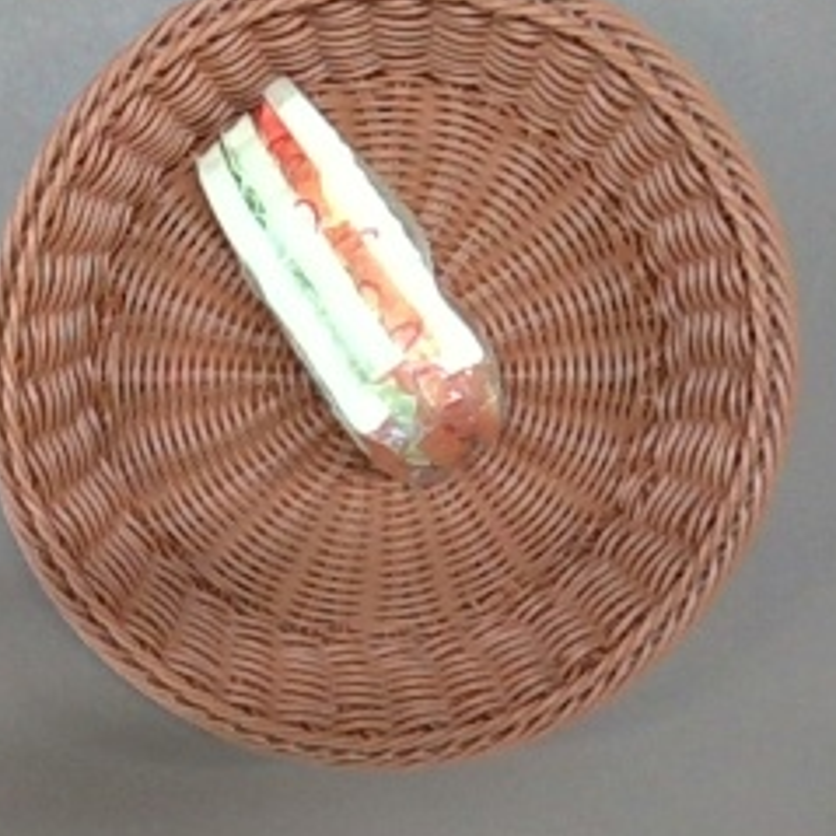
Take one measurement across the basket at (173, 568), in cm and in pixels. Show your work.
True size ≈ 28.7 cm
Opposite edges: (13, 219), (766, 493)
Size in the image = sqrt((766 - 13)^2 + (493 - 219)^2) = 801 px
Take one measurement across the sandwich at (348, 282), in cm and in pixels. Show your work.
True size ≈ 5.1 cm
Opposite edges: (282, 324), (418, 239)
Size in the image = sqrt((418 - 282)^2 + (324 - 239)^2) = 160 px
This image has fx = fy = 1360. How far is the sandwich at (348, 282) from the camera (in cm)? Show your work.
Depth = focal length * true size / size in the image = 1360 * 5.1 / 160 = 43.3 cm
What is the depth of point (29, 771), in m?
0.581
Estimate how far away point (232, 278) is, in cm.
52.1
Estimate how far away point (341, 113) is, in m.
0.507
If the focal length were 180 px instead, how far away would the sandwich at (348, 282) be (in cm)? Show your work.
Depth = focal length * true size / size in the image = 180 * 5.1 / 160 = 5.7 cm
